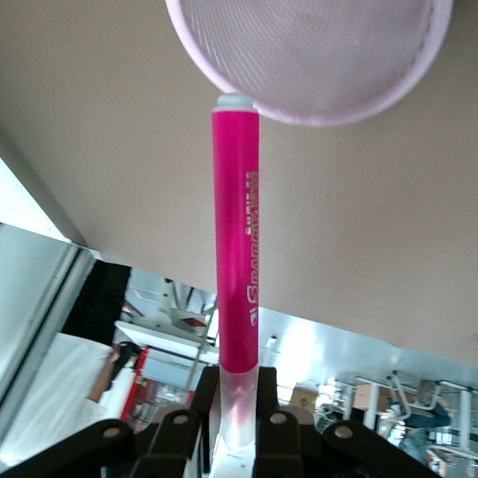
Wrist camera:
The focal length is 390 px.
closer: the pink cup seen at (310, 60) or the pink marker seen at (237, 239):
The pink marker.
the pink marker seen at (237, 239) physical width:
0.5 inches.
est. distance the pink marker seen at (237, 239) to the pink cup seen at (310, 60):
3.6 inches.
